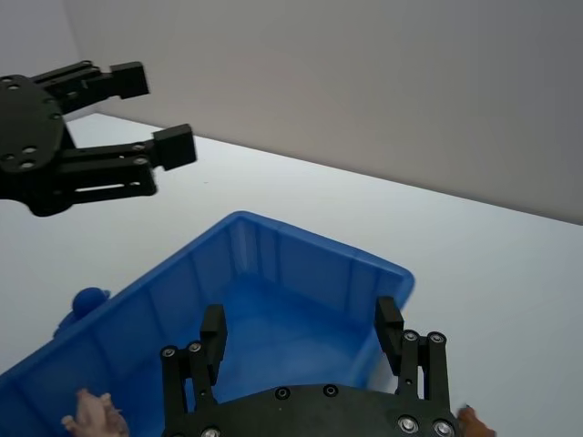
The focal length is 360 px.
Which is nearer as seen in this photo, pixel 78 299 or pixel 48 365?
pixel 48 365

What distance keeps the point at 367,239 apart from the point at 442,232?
94mm

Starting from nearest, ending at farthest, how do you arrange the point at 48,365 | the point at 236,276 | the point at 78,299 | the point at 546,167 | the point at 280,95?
the point at 48,365 < the point at 78,299 < the point at 236,276 < the point at 546,167 < the point at 280,95

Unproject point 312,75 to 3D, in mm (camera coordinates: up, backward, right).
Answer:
(214, -532, 34)

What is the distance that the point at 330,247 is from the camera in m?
0.306

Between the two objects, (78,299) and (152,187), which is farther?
(78,299)

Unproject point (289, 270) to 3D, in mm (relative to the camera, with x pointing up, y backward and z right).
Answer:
(-50, -343, -1)

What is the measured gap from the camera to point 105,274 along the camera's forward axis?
0.391 metres

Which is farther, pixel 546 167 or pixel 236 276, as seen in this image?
pixel 546 167

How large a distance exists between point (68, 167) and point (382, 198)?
0.411 m

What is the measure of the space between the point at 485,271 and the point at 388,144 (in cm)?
23.4

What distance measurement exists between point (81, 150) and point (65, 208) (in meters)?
0.028

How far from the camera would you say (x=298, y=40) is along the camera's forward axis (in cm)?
51.4

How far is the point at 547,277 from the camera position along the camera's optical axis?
0.372 meters

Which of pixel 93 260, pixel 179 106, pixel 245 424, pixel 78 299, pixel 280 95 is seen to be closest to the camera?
pixel 245 424

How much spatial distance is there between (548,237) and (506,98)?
0.173 metres

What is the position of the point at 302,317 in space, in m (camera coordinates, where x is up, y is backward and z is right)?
(-0.090, -0.328, 0.012)

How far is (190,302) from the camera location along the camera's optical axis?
315 mm

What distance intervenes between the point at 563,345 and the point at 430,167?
11.13 inches

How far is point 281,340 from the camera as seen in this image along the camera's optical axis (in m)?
0.307

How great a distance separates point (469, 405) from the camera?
26.4cm

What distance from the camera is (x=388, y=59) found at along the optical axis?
471mm

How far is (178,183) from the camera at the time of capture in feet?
1.798
